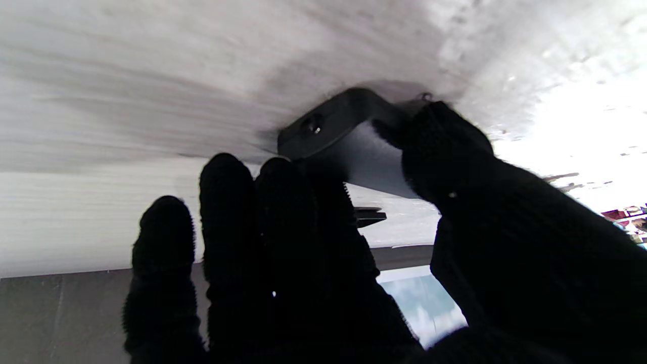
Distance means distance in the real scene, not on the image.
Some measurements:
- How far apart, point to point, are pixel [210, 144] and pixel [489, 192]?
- 8.2 centimeters
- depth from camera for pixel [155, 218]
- 9.4 centimeters
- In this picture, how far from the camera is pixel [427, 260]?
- 79.6 centimeters
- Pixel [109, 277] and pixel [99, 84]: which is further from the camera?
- pixel [109, 277]
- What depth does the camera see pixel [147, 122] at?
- 7.6 centimeters
